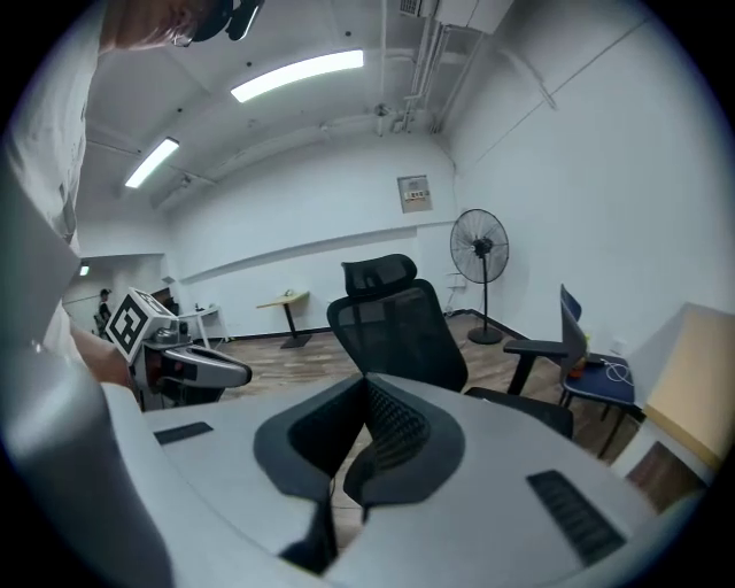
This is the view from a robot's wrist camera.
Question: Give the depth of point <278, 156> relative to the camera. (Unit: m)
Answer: 2.25 metres

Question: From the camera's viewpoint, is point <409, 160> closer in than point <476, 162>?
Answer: no

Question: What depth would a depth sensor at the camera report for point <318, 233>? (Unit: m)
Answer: 2.50 metres

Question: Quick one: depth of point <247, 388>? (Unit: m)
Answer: 1.46 metres

